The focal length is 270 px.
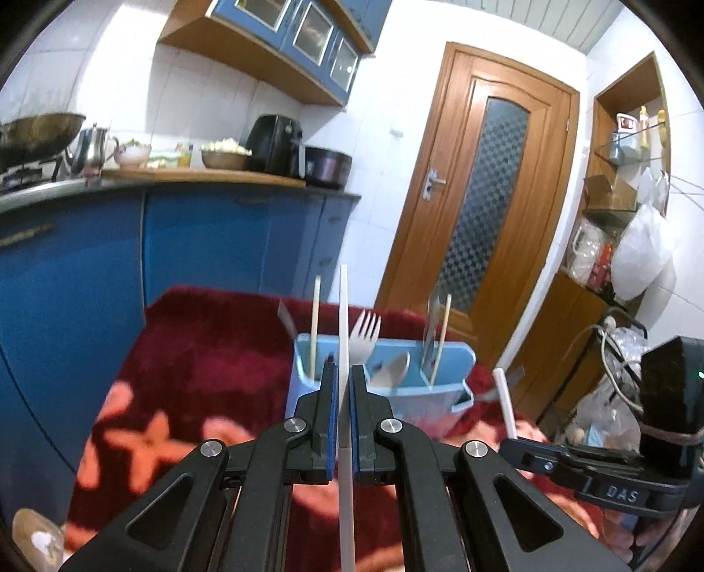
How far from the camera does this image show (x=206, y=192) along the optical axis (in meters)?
0.558

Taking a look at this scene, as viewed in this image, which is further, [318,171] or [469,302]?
[469,302]

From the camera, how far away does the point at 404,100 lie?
1220 mm

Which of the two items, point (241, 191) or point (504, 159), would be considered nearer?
point (241, 191)

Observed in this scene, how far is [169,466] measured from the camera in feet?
0.550

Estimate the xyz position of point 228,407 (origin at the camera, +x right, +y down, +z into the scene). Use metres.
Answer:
(-0.129, 0.117, 0.263)

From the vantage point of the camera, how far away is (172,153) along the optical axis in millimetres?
743

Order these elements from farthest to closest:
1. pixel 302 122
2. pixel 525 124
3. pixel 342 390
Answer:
pixel 302 122
pixel 525 124
pixel 342 390

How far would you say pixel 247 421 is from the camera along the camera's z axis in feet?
0.856

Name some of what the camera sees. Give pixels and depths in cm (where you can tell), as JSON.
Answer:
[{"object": "red flowered cloth", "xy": [198, 352], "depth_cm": 31.6}, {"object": "wooden door", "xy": [479, 211], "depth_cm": 130.3}, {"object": "spoon", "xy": [393, 367], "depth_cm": 21.3}, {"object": "table run blue cabinets", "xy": [211, 246], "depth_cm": 65.4}, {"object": "fork", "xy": [367, 330], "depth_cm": 25.5}, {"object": "white chopstick", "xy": [343, 308]}]

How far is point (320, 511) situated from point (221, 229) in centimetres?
68.8

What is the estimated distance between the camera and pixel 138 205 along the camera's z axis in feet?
1.304

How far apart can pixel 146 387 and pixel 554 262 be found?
5.599 feet

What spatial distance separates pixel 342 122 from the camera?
137.8 cm

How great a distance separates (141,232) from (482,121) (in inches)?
63.24

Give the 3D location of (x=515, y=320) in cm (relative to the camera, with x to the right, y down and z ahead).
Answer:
(100.5, 11.4, 138.2)

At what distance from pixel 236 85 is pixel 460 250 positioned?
4.779 ft

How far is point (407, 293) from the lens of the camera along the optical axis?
62.50 inches
